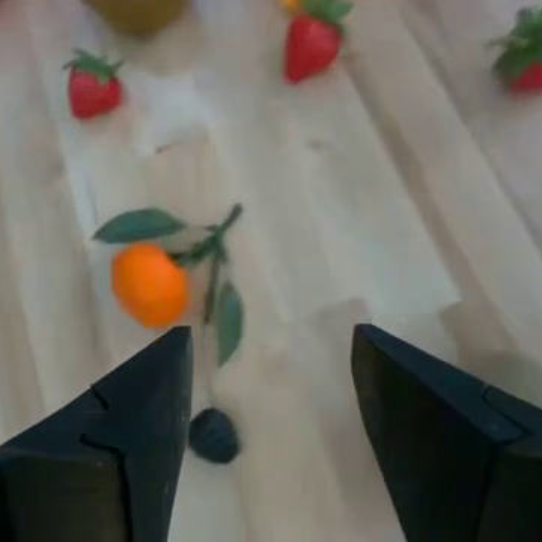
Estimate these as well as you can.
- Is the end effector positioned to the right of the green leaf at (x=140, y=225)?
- Yes.
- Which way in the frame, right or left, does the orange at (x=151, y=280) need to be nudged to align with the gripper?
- Right.
